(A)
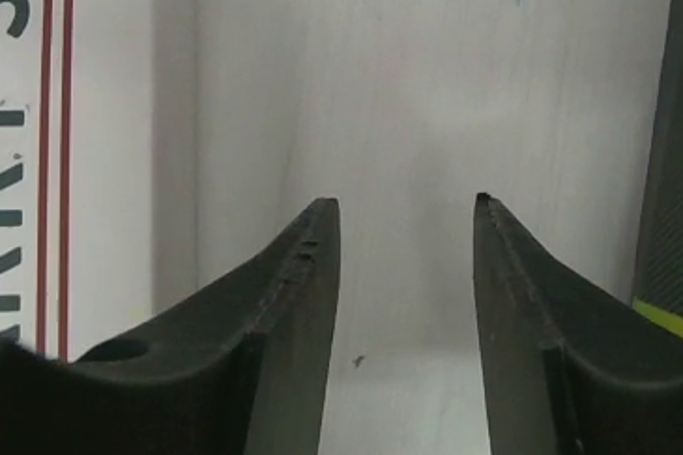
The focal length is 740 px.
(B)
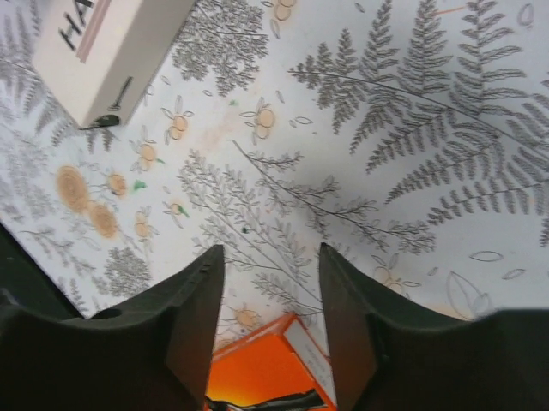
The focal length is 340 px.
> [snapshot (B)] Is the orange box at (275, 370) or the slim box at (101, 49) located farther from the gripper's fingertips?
the slim box
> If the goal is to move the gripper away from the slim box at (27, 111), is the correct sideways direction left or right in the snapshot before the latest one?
right
